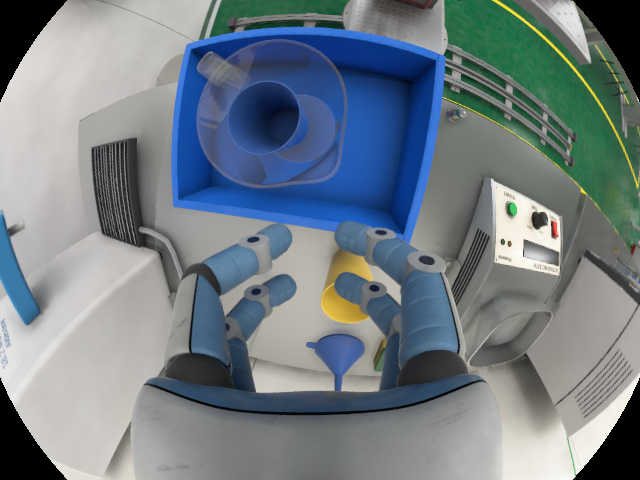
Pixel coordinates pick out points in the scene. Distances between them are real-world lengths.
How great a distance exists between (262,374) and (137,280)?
387mm

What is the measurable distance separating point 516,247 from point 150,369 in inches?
30.02

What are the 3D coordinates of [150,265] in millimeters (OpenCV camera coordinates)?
(-351, 53, 333)

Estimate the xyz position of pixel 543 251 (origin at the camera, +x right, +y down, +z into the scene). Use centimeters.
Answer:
(40.3, 2.1, 22.3)

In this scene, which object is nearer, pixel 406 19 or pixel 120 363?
pixel 120 363

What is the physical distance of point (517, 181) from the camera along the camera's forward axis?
245 millimetres

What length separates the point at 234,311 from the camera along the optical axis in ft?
0.345

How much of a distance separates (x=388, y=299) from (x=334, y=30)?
0.245 m

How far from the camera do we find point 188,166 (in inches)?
9.05

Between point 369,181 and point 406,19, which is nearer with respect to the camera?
point 369,181

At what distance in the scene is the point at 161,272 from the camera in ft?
1.218

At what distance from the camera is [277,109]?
0.776ft

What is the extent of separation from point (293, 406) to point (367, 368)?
0.549m

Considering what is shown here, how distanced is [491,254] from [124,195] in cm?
70.6

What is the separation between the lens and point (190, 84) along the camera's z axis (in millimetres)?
174

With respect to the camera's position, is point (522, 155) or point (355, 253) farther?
point (522, 155)

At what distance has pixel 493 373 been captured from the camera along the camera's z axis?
0.463m

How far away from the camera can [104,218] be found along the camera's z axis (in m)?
0.355

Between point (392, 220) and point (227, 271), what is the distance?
0.225 metres

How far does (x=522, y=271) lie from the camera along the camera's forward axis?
0.224 m

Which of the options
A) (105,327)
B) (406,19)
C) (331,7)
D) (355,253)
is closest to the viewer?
(355,253)

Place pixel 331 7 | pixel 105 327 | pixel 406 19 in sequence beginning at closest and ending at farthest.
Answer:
pixel 105 327
pixel 406 19
pixel 331 7

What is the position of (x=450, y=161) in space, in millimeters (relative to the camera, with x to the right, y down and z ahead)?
(194, -117, 256)
